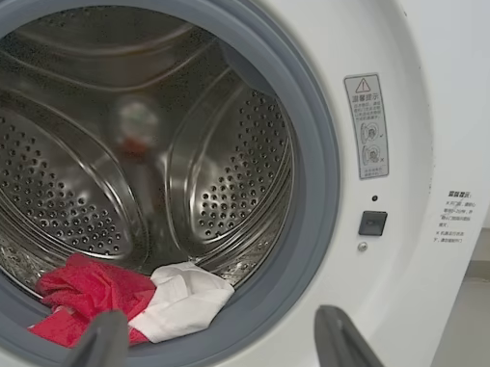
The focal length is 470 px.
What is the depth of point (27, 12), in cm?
27.8
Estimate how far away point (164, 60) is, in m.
0.615
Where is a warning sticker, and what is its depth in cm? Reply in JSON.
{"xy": [366, 102], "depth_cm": 33.9}
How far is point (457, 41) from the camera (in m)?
0.315
